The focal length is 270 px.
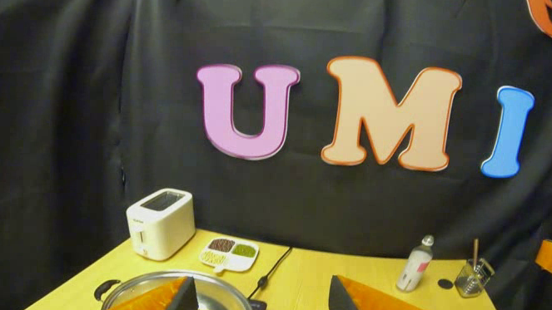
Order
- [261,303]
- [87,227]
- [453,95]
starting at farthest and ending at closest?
[87,227], [453,95], [261,303]

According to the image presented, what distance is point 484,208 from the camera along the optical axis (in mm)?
587

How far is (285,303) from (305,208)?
305mm

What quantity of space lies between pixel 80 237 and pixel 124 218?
0.211 m

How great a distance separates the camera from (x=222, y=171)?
77.4 centimetres

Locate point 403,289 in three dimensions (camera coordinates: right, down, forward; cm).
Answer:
(33.5, 39.0, 54.9)

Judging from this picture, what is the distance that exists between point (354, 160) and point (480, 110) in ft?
1.254

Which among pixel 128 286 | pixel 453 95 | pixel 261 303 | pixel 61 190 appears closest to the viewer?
pixel 128 286

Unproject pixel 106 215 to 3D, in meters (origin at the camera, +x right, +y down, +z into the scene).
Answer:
(-0.648, 0.259, 0.845)

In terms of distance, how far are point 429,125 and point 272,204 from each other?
1.610 feet

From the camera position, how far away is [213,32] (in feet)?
2.219

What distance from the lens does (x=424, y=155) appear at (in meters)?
0.596

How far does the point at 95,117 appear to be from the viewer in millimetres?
751

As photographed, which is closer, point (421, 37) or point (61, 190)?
point (421, 37)

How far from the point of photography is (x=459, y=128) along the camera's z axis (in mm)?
557

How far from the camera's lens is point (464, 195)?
601 millimetres

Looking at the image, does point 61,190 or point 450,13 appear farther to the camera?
point 61,190

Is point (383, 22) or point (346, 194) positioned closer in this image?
point (383, 22)

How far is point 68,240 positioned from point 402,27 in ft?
4.113

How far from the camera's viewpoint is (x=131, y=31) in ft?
2.444

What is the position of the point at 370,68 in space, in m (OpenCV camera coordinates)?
(0.220, -0.230, 0.565)

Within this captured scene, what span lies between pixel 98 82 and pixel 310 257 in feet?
3.072

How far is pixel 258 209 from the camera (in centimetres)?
77.0
